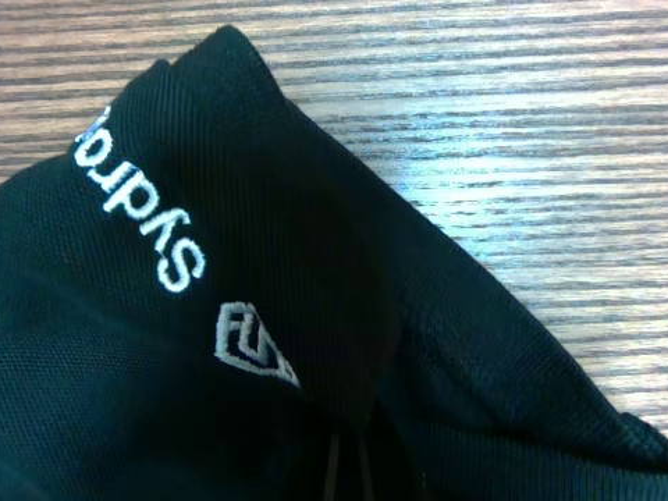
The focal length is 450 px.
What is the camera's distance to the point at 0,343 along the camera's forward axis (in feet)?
0.34

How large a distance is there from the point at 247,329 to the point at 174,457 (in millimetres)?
36

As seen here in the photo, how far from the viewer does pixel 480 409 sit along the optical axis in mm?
102

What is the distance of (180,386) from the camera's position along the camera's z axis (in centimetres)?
10.8

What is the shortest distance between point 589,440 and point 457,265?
0.05 m

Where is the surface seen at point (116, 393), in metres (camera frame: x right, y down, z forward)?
(-0.051, 0.033, 0.107)

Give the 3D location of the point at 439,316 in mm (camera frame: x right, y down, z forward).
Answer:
(24, 15, 103)

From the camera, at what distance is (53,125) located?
0.11 metres

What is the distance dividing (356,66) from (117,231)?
67mm

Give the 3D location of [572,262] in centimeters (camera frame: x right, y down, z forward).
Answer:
(5.8, 0.3, 10.7)

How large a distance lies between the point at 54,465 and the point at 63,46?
9.8 centimetres

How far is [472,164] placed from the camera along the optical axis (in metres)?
0.11

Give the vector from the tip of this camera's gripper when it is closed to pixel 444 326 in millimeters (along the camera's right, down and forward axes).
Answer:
(22, -17, 7)

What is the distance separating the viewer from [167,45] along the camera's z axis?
10.8cm

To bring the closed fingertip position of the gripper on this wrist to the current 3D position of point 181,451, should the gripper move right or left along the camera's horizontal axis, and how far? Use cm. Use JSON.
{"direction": "left", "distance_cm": 3.9}

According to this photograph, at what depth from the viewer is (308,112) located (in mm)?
108

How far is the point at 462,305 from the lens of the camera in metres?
0.10

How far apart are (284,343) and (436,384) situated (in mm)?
36

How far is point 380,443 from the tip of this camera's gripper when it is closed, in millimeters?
25

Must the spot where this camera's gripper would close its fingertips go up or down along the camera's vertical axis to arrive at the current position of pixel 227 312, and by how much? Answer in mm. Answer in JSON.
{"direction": "up", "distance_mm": 20}

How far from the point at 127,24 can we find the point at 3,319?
0.07m

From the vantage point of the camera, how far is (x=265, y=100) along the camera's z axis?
4.13 inches
